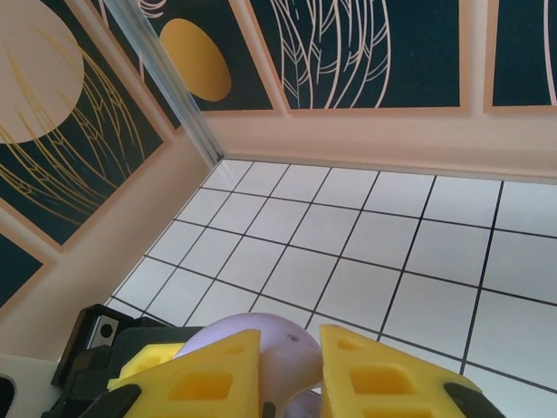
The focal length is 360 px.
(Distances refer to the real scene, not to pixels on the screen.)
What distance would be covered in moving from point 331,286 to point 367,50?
36.1 cm

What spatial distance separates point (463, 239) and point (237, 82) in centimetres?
50.9

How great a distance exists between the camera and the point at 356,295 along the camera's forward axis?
511mm

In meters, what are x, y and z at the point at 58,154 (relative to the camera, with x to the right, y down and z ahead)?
(-0.401, -0.099, 0.652)

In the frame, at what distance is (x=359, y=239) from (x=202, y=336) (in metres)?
0.496

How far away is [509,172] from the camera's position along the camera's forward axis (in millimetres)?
559

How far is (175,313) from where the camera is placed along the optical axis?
0.607 metres

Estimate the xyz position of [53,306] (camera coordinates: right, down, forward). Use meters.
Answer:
(-0.422, 0.184, 0.668)

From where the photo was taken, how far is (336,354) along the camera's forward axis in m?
0.073

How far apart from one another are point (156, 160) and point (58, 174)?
211mm

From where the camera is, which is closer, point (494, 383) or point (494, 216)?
point (494, 383)

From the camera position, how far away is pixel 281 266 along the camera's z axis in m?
0.597

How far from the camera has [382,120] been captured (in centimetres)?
62.3

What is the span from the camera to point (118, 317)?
0.547 feet

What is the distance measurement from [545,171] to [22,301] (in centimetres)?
89.2

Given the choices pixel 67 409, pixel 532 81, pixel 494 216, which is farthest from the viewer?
pixel 494 216

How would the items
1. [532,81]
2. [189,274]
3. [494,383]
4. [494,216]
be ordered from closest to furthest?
[494,383] < [532,81] < [494,216] < [189,274]

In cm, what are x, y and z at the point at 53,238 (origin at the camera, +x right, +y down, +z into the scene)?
(-41.7, 5.6, 66.2)

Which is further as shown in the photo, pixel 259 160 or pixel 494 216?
pixel 259 160

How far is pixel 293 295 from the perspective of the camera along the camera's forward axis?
21.59 inches

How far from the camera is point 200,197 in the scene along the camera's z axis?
818mm

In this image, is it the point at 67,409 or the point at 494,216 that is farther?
the point at 494,216

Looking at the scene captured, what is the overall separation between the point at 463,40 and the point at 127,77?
618 millimetres
